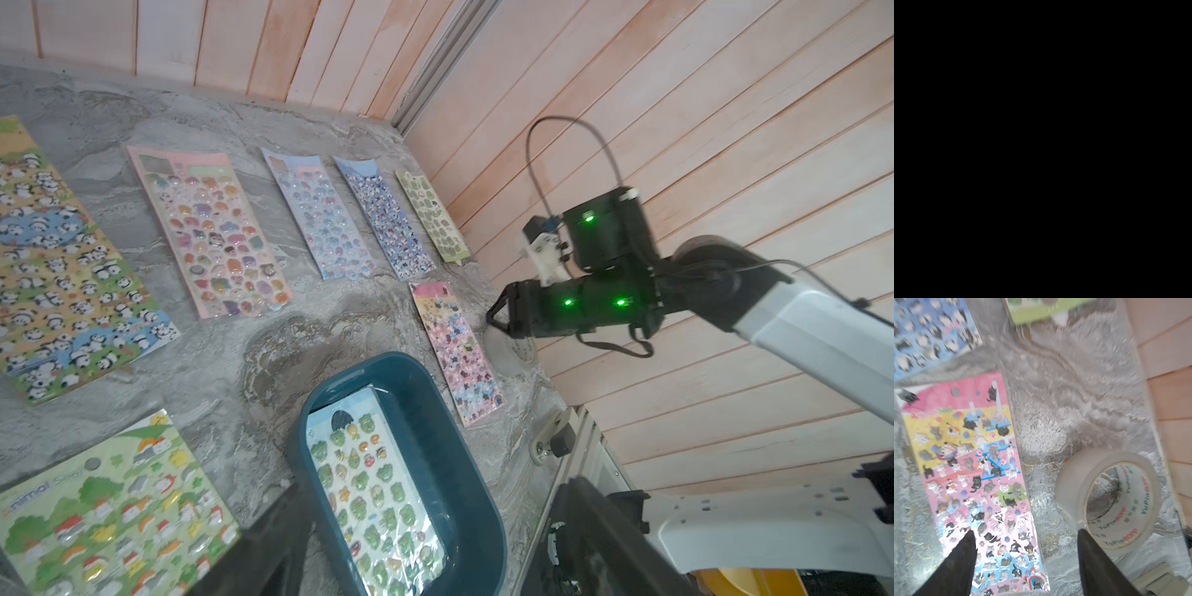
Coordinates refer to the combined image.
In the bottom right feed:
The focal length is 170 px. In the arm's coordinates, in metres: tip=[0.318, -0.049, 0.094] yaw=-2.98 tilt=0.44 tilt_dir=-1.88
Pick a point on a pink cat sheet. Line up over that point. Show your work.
Pink cat sheet: at (980, 478)
Where the gripper would land: (1012, 488)
Gap right in the picture: about -0.034 m
Gap up in the picture: about 0.012 m
Picture right, in the arm's axes = (cos(yaw), sin(yaw)) = (cos(-2.98), sin(-2.98)) = (-0.987, -0.161)
Picture up, in the arm's axes = (-sin(yaw), cos(yaw)) = (0.161, -0.987)
Move = gap right * picture right + gap up * picture up = -0.034 * (-0.987, -0.161) + 0.012 * (0.161, -0.987) = (0.035, -0.006) m
Goal = tip + move = (0.318, -0.049) + (0.035, -0.006) = (0.353, -0.055) m
Length of the move = sqrt(0.035^2 + (-0.006)^2) = 0.036 m
Lined up to begin with (within 0.02 m)? 0.036 >= 0.02, so no
